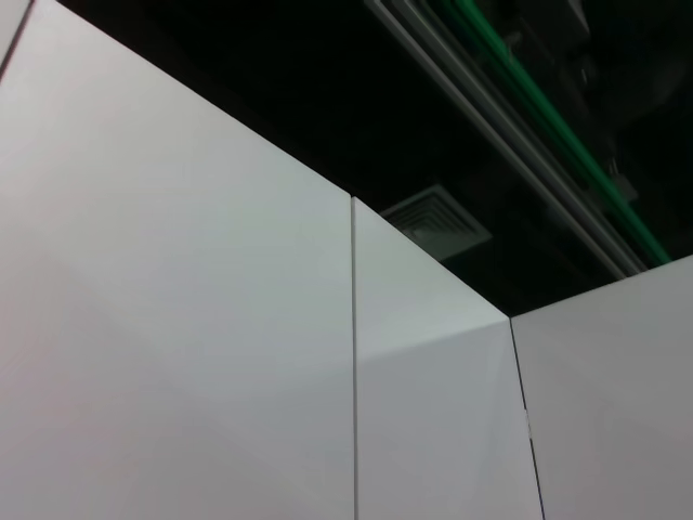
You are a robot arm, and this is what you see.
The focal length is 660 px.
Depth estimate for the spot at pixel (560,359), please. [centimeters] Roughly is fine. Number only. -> 103
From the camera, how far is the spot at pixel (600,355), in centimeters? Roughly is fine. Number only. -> 99
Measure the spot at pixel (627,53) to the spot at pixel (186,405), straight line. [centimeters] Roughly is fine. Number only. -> 309
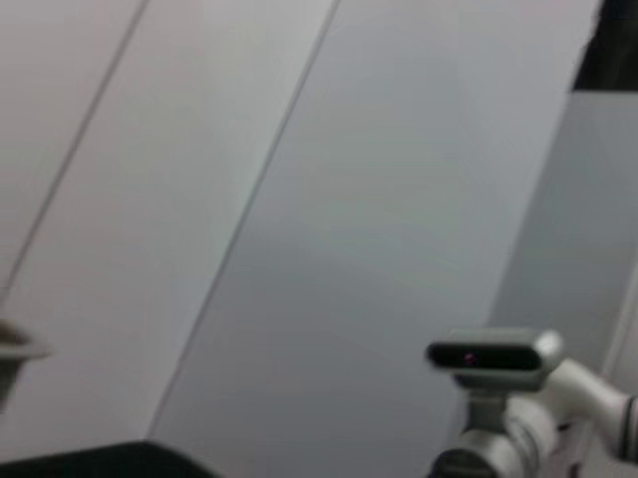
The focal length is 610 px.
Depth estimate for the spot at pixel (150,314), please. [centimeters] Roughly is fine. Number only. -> 77
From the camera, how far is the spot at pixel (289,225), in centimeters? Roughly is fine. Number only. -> 92
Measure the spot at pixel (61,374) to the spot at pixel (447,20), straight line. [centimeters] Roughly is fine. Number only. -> 78
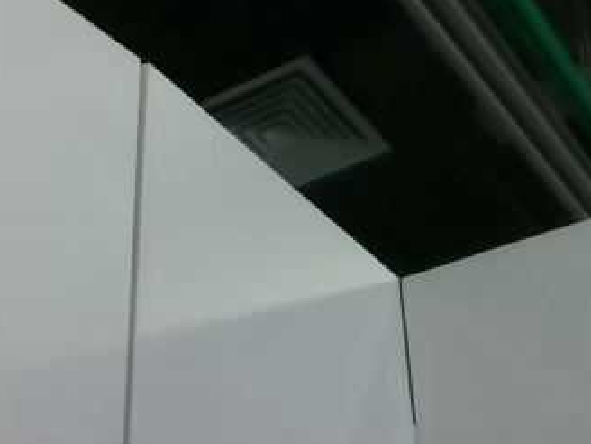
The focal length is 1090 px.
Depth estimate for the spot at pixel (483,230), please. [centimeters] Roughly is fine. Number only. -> 450
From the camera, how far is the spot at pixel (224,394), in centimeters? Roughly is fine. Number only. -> 77
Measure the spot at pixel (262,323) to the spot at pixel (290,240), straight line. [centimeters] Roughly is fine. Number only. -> 12
